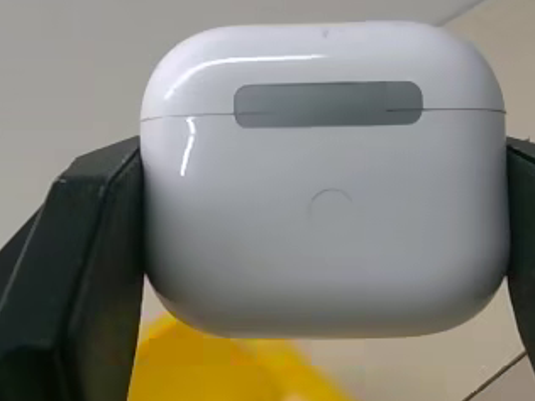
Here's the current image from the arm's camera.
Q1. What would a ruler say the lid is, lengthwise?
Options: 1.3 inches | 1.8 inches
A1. 1.8 inches

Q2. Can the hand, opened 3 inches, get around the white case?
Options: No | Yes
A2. Yes

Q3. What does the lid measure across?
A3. 0.5 inches

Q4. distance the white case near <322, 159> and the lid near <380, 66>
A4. 0.6 inches

